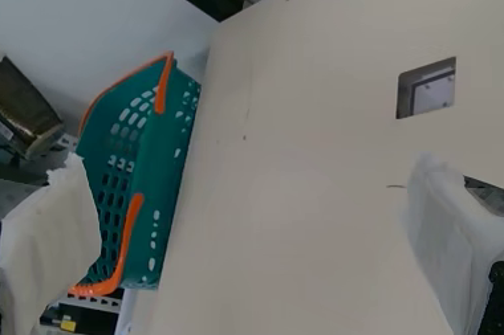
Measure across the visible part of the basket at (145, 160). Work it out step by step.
Actual size: about 37.7 cm
Edge pixels: (100, 294), (150, 61)
Size in the image = sqrt((150 - 100)^2 + (294 - 61)^2) = 238 px
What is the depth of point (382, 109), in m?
0.52
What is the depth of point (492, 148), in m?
0.42
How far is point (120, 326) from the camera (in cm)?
126.1
